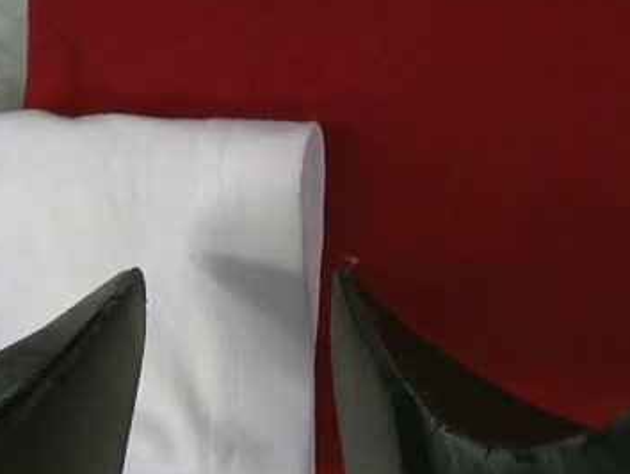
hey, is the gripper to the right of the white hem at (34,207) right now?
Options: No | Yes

Yes

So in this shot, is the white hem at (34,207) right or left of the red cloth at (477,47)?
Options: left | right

left

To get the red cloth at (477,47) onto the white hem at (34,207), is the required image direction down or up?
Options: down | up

down

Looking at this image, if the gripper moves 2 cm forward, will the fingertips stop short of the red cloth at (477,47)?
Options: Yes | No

Yes

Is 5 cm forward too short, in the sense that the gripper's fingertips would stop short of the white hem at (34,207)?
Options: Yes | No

No

